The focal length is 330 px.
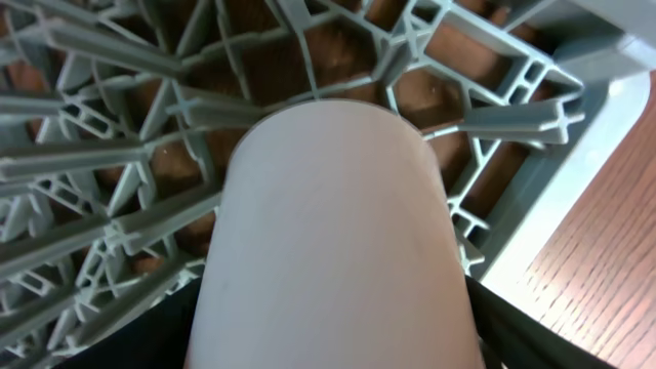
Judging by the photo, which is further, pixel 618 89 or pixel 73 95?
pixel 73 95

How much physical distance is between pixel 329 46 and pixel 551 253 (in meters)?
0.180

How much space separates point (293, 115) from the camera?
0.090 metres

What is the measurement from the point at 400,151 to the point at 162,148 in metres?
0.164

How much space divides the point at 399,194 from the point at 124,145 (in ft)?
0.536

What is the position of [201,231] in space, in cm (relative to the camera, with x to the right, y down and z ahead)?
(-7.7, 3.0, 20.7)

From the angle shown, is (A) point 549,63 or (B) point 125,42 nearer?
(B) point 125,42

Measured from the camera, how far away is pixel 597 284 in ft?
0.653

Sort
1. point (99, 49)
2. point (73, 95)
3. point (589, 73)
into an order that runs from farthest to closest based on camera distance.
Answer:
point (73, 95), point (589, 73), point (99, 49)

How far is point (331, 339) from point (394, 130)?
0.181 feet

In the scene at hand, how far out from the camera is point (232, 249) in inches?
2.96

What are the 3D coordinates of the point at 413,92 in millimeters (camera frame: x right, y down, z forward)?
(50, -51, 186)

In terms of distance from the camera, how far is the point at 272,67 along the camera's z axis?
0.186 metres

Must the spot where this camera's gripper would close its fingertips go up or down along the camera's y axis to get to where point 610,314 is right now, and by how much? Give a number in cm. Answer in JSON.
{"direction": "down", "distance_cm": 4.5}

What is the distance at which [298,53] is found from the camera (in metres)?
0.184

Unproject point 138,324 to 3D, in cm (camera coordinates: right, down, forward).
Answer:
(-4.2, 3.2, 7.4)

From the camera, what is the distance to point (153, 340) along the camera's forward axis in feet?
0.245

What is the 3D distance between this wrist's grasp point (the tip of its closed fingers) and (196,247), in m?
0.139

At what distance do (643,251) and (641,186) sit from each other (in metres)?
0.040

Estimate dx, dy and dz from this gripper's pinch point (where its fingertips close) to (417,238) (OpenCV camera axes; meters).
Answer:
(0.021, -0.023, -0.021)

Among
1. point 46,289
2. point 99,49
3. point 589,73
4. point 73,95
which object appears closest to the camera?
point 99,49

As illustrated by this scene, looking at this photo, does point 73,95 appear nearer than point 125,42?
No

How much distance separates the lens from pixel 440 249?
77 mm

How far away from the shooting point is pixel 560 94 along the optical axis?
0.176 metres

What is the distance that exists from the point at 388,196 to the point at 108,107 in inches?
7.16

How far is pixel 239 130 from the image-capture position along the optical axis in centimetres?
19.2

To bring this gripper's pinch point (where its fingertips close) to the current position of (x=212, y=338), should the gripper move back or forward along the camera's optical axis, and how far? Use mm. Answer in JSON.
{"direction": "back", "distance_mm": 30}
